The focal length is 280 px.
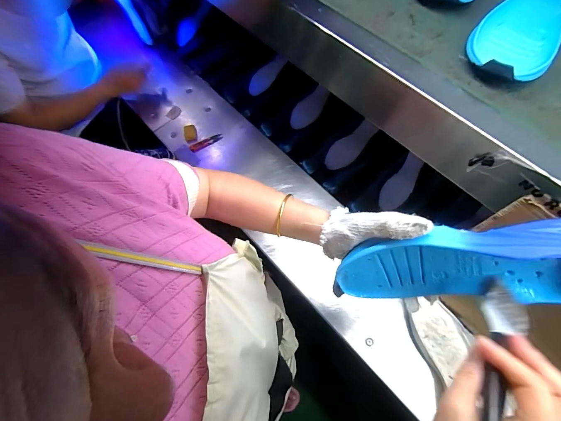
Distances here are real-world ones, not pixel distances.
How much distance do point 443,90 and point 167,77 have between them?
0.94m

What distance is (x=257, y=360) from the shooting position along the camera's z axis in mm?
288

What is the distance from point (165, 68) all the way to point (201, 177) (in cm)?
81.8

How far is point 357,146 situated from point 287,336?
583mm

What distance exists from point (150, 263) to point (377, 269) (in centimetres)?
23.9

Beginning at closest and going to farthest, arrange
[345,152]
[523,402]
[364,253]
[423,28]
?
1. [523,402]
2. [364,253]
3. [423,28]
4. [345,152]

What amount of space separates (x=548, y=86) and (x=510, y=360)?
0.33 meters

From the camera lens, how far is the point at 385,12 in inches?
16.00

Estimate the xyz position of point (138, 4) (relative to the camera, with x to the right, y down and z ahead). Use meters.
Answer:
(-0.466, -0.674, 0.920)

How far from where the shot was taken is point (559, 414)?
200 millimetres

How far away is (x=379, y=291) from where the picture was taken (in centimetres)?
33.8

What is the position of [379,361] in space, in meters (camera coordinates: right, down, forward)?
(0.292, 0.446, 0.829)

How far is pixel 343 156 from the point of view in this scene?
0.84m

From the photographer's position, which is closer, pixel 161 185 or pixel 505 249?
pixel 505 249

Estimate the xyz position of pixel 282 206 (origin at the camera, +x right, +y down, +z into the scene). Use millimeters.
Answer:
(2, -5, 372)

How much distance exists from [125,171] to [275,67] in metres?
0.81

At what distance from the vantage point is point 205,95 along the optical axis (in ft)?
3.11

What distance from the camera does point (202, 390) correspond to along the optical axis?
238 millimetres

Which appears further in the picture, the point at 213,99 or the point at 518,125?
the point at 213,99

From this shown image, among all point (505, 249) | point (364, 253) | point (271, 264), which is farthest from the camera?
point (271, 264)

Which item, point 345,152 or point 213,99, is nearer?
point 345,152

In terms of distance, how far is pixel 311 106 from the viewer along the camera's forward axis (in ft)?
2.86

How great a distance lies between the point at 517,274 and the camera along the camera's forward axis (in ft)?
0.88
